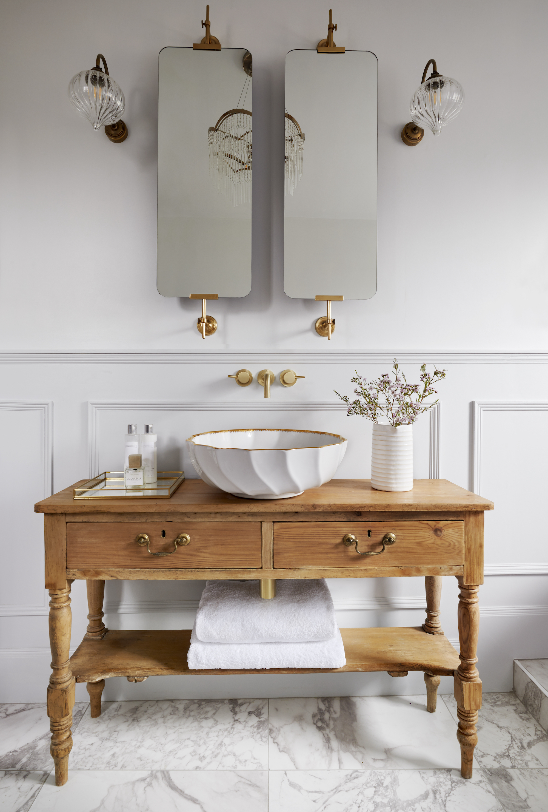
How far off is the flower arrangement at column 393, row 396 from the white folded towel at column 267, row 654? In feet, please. 2.6 feet
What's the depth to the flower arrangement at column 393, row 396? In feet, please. 5.6 feet
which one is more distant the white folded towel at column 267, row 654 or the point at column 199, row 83 The point at column 199, row 83
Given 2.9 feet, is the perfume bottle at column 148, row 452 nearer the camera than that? No
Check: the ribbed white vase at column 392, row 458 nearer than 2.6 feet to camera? No
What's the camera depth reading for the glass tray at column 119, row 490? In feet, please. 5.0 feet
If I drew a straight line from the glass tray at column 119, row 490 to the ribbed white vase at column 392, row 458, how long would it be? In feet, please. 2.4 feet
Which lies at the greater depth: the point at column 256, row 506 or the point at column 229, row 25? The point at column 229, row 25
